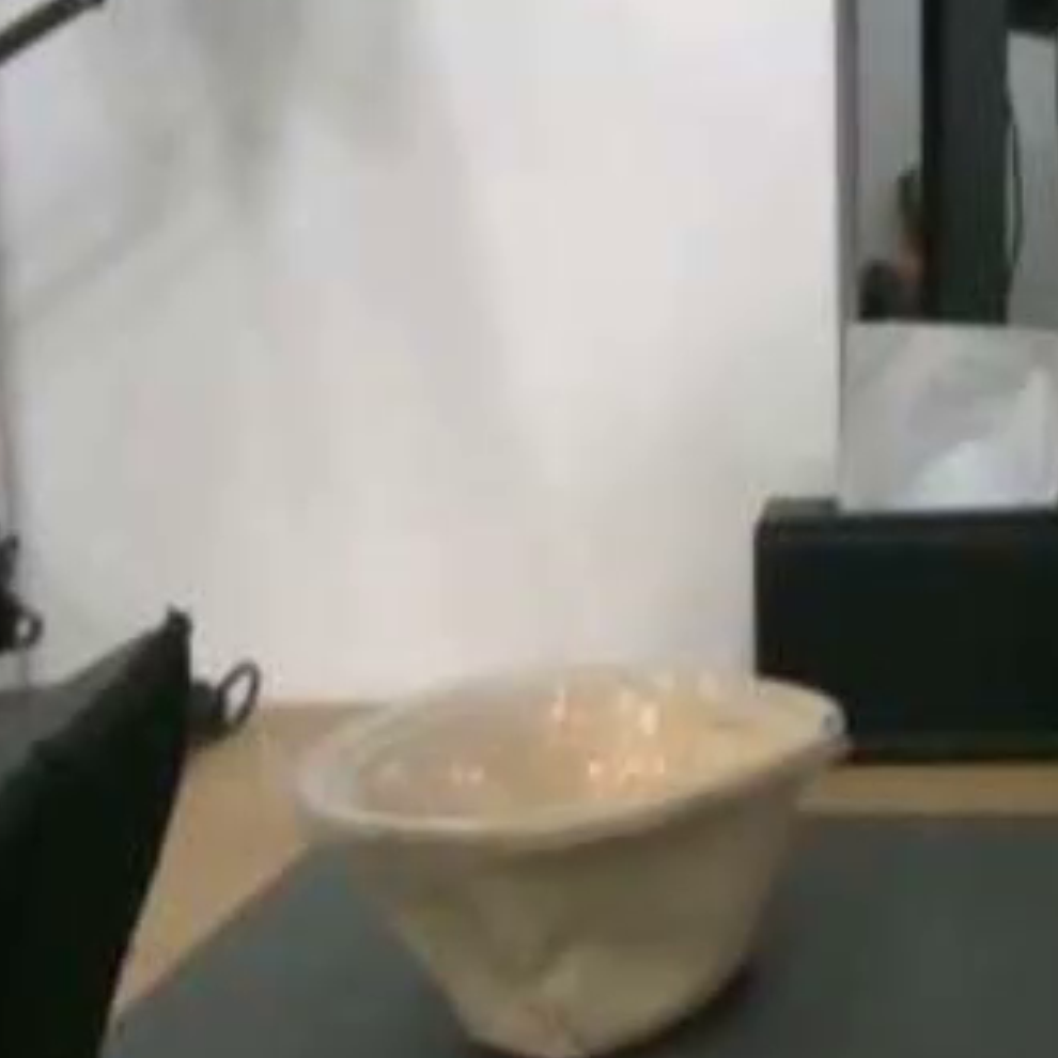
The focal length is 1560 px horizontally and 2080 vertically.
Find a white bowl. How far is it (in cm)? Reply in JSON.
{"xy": [565, 838], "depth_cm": 42.4}
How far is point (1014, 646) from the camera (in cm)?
76.7
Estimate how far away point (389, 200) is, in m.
0.951
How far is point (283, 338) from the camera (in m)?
0.971
